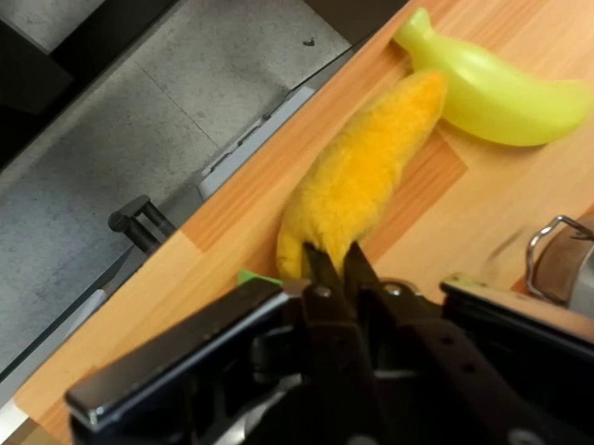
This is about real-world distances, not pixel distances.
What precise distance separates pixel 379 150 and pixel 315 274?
0.181 ft

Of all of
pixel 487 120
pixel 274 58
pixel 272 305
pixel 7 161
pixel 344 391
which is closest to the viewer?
pixel 344 391

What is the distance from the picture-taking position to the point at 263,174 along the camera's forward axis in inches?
8.06

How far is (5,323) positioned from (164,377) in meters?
0.807

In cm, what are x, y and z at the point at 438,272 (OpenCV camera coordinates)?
(6.9, 2.5, 22.9)

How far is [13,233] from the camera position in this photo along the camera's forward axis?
28.20 inches

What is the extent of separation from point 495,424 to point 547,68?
0.687ft

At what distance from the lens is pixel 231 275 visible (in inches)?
8.13

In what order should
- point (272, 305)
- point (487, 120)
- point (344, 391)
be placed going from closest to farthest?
point (344, 391), point (272, 305), point (487, 120)

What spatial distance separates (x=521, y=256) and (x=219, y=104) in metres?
0.624

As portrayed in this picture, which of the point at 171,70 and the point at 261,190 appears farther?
the point at 171,70

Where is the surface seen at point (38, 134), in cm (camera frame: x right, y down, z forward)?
(-40.5, -13.9, 68.4)

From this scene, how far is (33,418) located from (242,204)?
0.443 feet

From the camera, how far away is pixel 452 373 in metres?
0.086

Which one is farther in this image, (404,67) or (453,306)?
(404,67)

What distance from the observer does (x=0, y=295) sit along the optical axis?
72.3cm

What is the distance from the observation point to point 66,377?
0.196 meters

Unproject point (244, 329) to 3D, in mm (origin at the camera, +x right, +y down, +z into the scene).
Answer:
(-13, 25, 106)

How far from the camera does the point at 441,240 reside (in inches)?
8.96

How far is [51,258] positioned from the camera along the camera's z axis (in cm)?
73.6

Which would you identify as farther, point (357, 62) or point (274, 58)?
point (274, 58)

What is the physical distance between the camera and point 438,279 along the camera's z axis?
9.05 inches

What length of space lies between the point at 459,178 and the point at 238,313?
15.5cm
